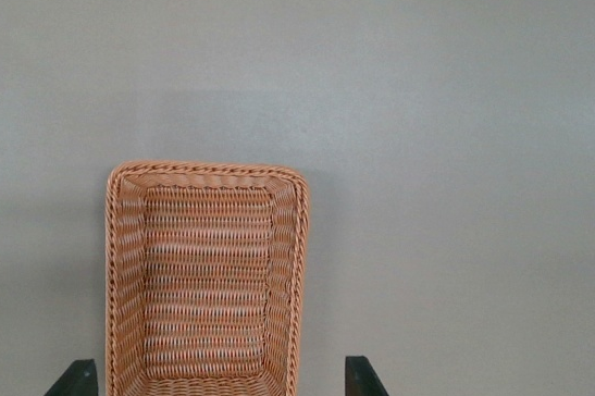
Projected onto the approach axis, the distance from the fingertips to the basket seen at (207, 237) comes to 409 millimetres.
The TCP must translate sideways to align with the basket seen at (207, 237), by 43 millimetres to the left.
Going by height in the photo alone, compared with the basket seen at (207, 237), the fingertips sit lower.
